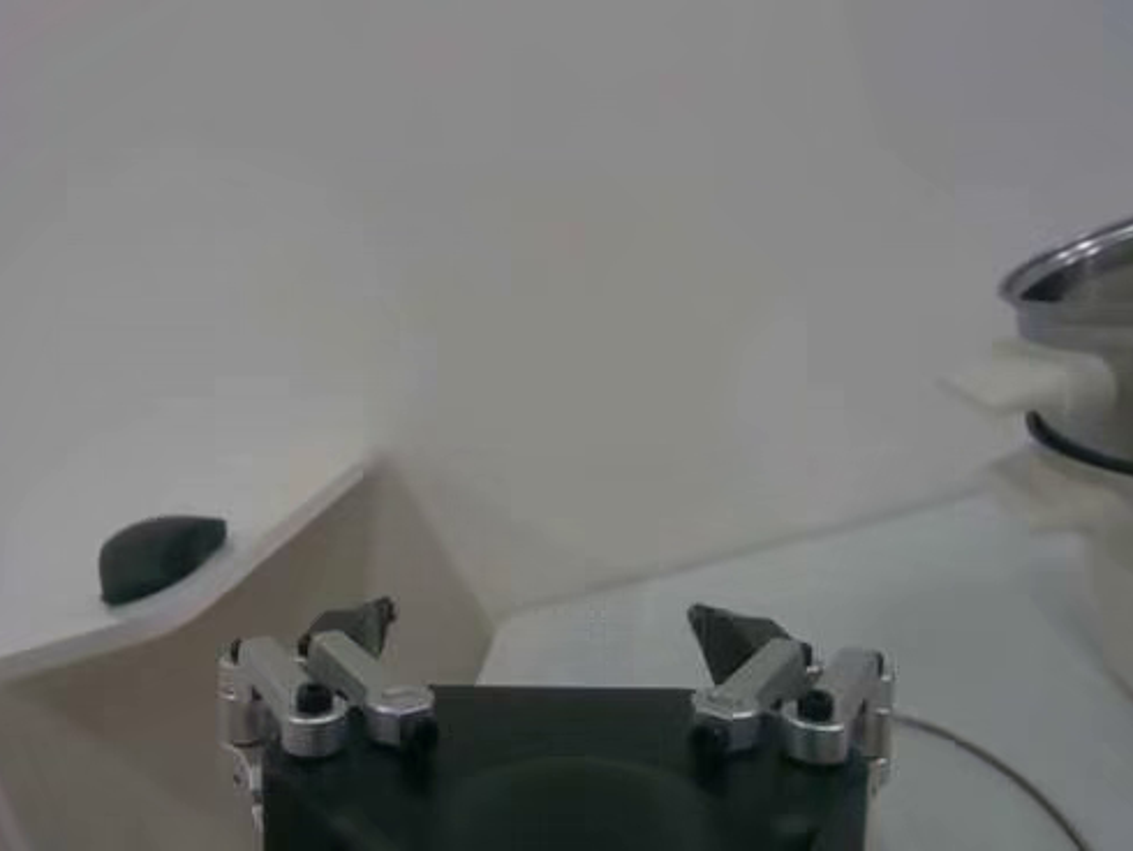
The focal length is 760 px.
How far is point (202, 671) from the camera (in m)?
0.853
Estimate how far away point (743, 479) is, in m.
0.697
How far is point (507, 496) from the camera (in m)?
0.738
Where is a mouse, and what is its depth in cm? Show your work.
Location: (158, 549)
Edges: (101, 572), (226, 531)
Size in the image = √((226 - 101)² + (572 - 531)²) = 132 px
True size ≈ 8.5 cm
Distance = focal length × true size / size in the image = 760 × 8.5 / 132 = 48.9 cm
